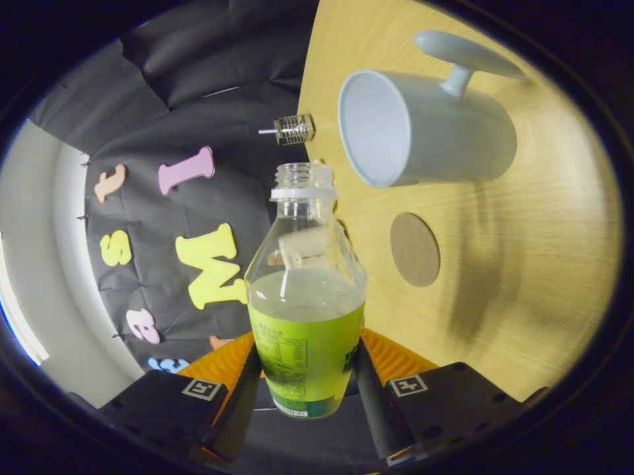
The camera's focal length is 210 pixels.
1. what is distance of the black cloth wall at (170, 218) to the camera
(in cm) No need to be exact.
75
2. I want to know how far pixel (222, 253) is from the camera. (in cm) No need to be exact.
79
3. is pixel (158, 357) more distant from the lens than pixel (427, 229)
Yes
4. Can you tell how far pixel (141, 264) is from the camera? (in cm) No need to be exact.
75
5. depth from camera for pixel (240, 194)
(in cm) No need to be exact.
76
